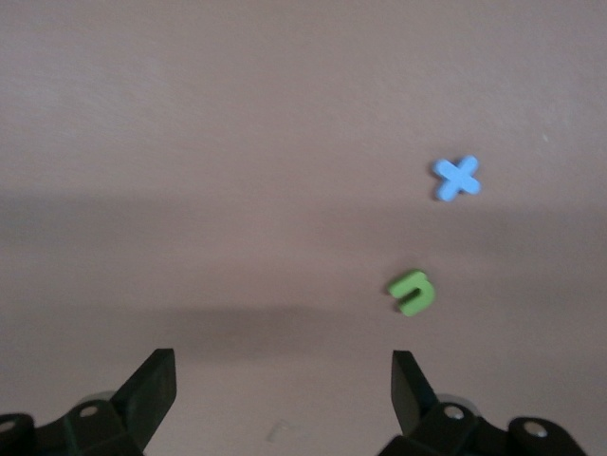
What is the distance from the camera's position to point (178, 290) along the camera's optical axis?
22.7 centimetres

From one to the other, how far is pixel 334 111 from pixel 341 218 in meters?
0.063

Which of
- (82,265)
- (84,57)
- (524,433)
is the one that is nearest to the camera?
(524,433)

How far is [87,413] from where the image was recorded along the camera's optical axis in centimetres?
10.2

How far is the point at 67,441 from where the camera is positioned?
0.095 metres

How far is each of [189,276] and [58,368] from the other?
10.5 centimetres

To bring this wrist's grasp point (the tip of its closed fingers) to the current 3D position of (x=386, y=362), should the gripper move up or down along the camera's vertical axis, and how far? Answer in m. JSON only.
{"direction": "down", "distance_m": 0.024}

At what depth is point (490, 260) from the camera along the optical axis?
9.22 inches

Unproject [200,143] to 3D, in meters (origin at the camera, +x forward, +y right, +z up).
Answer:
(0.212, -0.061, 0.051)

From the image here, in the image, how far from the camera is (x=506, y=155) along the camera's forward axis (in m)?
0.222

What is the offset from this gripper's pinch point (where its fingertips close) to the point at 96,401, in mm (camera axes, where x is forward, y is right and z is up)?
(-55, -53, 11)

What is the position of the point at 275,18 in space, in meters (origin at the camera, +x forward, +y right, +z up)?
(0.201, -0.017, 0.117)

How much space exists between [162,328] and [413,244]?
16.7 centimetres

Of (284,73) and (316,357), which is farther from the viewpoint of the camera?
(316,357)

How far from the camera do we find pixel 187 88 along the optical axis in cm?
20.6

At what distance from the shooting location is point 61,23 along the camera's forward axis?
19.6cm

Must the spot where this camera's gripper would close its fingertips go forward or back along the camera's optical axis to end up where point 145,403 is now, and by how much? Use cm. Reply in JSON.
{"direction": "back", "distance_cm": 4.1}

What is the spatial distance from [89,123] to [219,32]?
0.292ft

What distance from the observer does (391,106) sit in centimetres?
21.3

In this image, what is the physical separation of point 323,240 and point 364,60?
10.7cm

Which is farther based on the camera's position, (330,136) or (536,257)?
(536,257)

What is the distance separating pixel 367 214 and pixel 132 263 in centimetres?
14.6

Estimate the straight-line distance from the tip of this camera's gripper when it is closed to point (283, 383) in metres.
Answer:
0.087

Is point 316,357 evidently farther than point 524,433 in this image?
Yes

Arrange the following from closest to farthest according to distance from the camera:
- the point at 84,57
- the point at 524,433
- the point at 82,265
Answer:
the point at 524,433, the point at 84,57, the point at 82,265

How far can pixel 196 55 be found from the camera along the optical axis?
0.203 meters

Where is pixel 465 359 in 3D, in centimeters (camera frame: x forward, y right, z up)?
(24.7, 10.7, -8.6)
